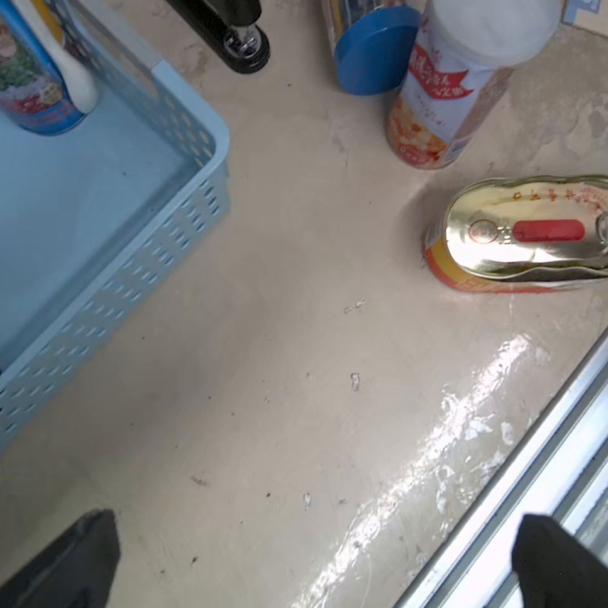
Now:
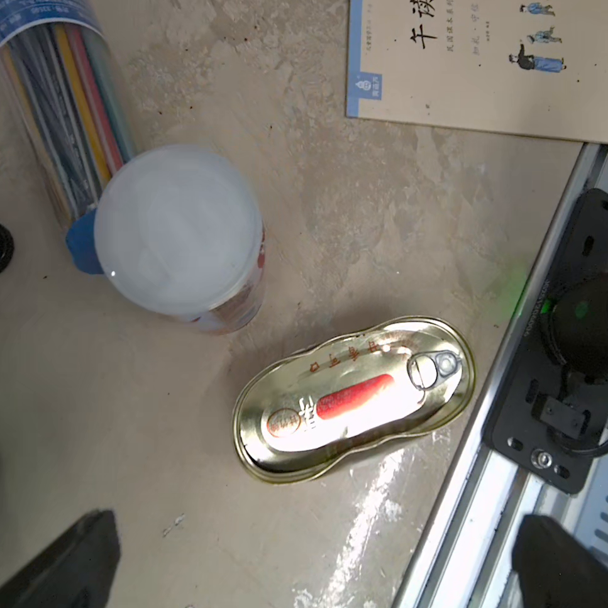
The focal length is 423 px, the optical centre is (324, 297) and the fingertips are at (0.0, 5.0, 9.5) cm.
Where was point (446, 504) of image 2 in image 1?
[590, 367]
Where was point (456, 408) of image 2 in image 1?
out of view
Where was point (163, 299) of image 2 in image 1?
[481, 42]
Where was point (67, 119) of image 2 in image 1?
out of view
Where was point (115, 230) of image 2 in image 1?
out of view
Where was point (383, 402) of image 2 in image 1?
[571, 242]
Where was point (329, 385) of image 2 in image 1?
[527, 213]
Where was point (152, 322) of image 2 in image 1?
[368, 142]
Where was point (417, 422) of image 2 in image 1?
[597, 268]
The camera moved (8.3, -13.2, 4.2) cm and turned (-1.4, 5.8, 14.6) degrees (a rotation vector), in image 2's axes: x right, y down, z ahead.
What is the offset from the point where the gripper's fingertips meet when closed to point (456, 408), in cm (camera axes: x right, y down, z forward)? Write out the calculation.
In image 1: out of view, so can't triangulate
Depth ~ 24.6 cm
Right of the camera ~ 7.7 cm
Down from the camera ~ 6.1 cm
Offset = (right, down, depth) - fingertips = (7.7, 6.1, 24.6) - (0.0, 5.0, 9.5) = (7.7, 1.1, 15.1) cm
Would closing now pinch that exact spot? no
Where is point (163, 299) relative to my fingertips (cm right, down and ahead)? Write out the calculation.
In image 1: (481, 42)
Lens distortion: small
Corrected for the turn = (481, 42) rotated by (1.4, -5.8, -14.6) degrees = (367, 8)
Shift in y = 8 - 299 = -291 px
Pixels from centre = 8 - 297 = -289 px
Depth = (focal length * move down - pixels from centre * move ahead) / shift = (423 * (-13.2) - (-289) * 4.2) / (-291) = (-5583.6 - (-1213.8)) / (-291) = -4369.8 / (-291) = 15.0 cm
Right of the camera = (x - centre x) * depth / focal length = (163 - 324) * 15.0 / 423 = -5.7 cm
Down from the camera = (y - centre y) * depth / focal length = (299 - 297) * 15.0 / 423 = 0.1 cm
Offset = (right, down, depth) - fingertips = (-5.7, 0.1, 15.0) - (0.0, 5.0, 9.5) = (-5.7, -4.9, 5.5) cm
Would closing now pinch that exact spot? no
